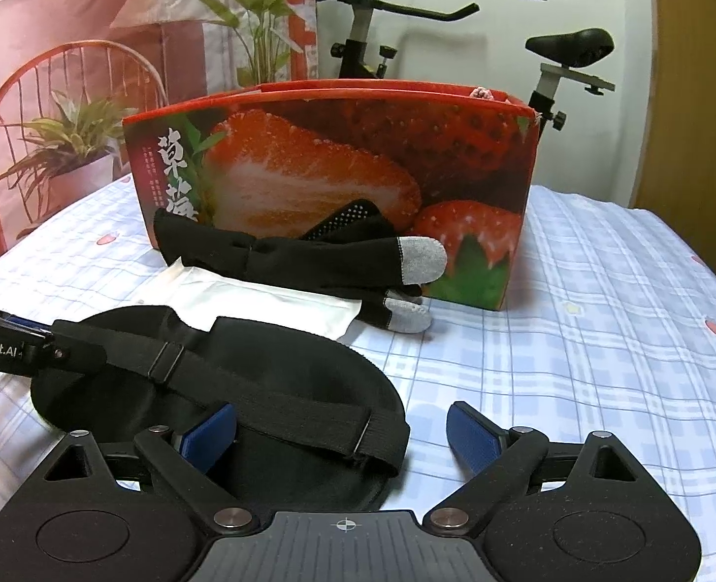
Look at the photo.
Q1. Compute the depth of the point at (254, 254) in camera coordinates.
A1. 22.6 centimeters

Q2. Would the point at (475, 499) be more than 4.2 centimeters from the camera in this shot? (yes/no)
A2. yes

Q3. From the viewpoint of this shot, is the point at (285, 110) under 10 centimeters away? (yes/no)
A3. no

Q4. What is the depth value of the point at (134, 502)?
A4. 5.0 centimeters

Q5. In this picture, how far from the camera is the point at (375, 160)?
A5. 19.9 centimeters

